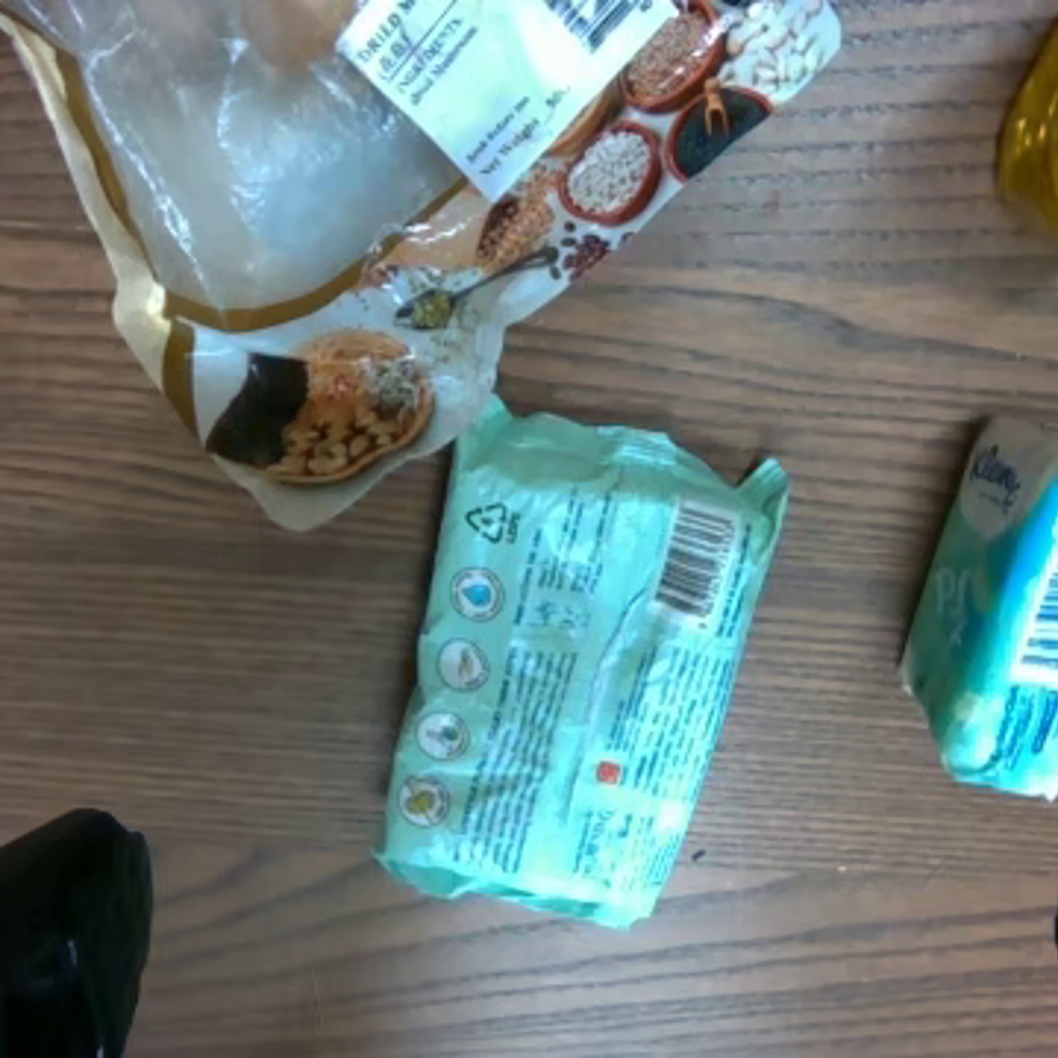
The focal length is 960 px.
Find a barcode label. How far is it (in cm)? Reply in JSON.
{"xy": [700, 553], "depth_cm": 21.9}
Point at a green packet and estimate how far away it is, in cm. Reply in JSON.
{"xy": [603, 548], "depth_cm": 21.7}
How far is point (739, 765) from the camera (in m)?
0.26
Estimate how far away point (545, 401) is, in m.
0.23
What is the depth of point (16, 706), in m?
0.25
